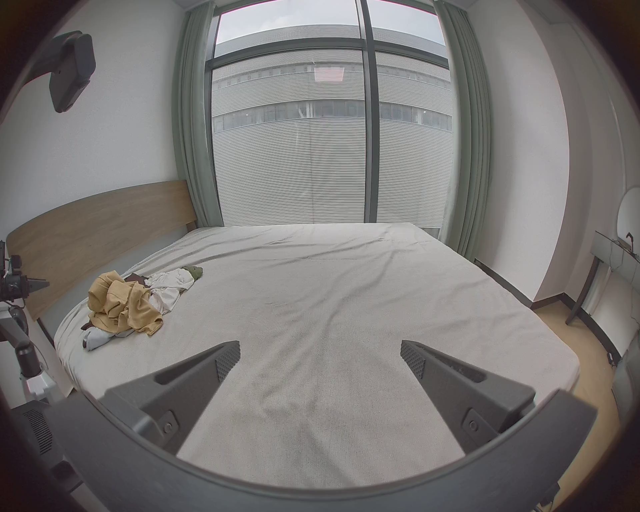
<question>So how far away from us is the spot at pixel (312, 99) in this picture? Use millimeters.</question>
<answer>Roughly 1129 mm</answer>
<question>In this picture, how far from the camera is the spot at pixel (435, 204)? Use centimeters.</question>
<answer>Roughly 133 cm</answer>
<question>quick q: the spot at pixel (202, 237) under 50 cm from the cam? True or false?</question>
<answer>False</answer>
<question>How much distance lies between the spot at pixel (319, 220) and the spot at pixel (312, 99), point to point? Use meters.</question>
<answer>Roughly 1.07 m</answer>
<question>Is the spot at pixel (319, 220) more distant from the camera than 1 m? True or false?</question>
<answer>True</answer>
